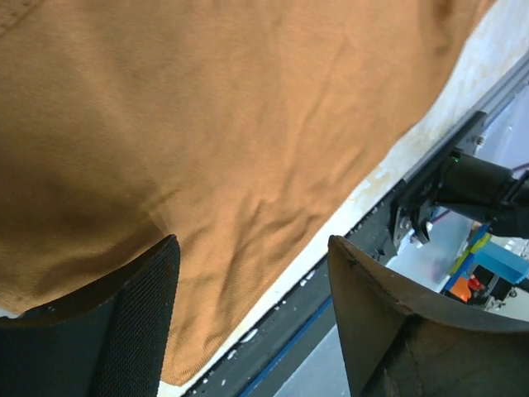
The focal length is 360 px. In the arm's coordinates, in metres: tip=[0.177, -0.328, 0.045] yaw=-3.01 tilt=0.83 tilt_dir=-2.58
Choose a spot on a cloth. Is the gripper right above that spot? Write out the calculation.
Cloth: at (249, 257)
Going straight down, the gripper lands at: (206, 214)
Error right in the picture ≈ 0.028 m
Error up in the picture ≈ -0.045 m
Picture right, in the arm's axes = (cos(yaw), sin(yaw)) = (cos(-3.01), sin(-3.01)) = (-0.991, -0.131)
Picture up, in the arm's axes = (-sin(yaw), cos(yaw)) = (0.131, -0.991)
Move = error right * picture right + error up * picture up = 0.028 * (-0.991, -0.131) + (-0.045) * (0.131, -0.991) = (-0.034, 0.041) m
Goal = tip + move = (0.177, -0.328) + (-0.034, 0.041) = (0.143, -0.287) m
Length of the move = sqrt((-0.034)^2 + 0.041^2) = 0.053 m
Lined up (within 0.02 m)? 0.053 >= 0.02, so no
